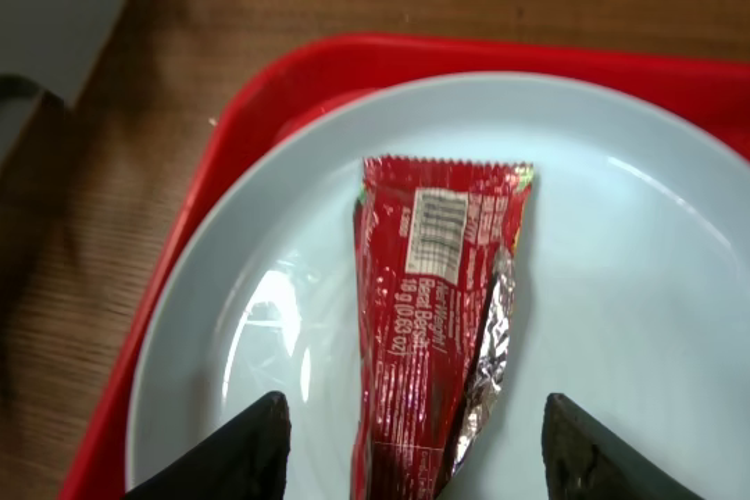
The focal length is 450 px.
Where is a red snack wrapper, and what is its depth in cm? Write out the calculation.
Pixel: (439, 209)
Edge pixels: (359, 327), (506, 335)
Apparent size = √((506 - 359)² + (335 - 327)²) = 147 px
Actual size ≈ 4.3 cm
Depth = focal length · actual size / apparent size = 450 · 4.3 / 147 = 13.2 cm
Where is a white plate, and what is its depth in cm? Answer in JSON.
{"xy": [689, 320], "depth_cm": 13.4}
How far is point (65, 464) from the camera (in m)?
0.146
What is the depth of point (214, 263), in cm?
14.4
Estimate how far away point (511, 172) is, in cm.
15.0
